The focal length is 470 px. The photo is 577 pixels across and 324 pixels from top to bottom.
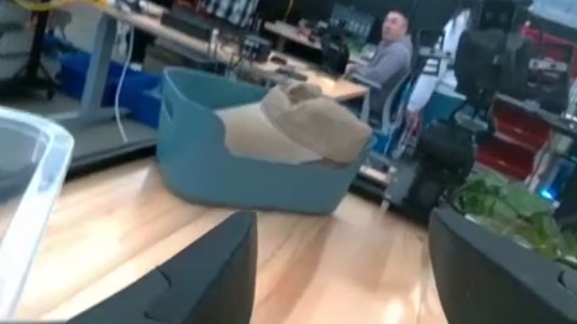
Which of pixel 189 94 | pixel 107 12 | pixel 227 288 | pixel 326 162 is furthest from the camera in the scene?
pixel 107 12

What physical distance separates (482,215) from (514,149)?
11.510 feet

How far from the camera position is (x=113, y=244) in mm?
438

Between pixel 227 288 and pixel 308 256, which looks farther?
pixel 308 256

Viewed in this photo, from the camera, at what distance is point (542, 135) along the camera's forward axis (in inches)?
144.74

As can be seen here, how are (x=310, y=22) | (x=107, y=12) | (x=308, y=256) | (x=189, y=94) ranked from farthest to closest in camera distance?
1. (x=310, y=22)
2. (x=107, y=12)
3. (x=189, y=94)
4. (x=308, y=256)

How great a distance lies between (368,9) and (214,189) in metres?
4.473

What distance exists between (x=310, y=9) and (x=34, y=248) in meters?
4.874

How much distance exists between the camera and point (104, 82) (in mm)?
3114

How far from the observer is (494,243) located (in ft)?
0.280

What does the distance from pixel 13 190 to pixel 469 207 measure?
546mm

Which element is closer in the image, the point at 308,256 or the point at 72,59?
the point at 308,256

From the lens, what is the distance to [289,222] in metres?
0.599

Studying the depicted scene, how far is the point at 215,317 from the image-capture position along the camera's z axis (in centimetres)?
7.3

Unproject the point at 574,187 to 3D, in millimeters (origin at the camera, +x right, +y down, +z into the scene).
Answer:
(2174, 195, 3506)

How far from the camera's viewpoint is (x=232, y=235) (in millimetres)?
91

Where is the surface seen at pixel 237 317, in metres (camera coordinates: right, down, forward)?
(-0.009, 0.028, 0.087)

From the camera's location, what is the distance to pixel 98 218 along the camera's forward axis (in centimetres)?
47.1

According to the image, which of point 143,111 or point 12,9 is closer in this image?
point 12,9

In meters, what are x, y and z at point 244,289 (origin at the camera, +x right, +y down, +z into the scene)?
(-0.008, 0.024, 0.091)

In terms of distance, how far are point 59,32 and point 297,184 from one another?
3.181 m

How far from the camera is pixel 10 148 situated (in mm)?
255

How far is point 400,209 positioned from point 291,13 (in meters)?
4.352
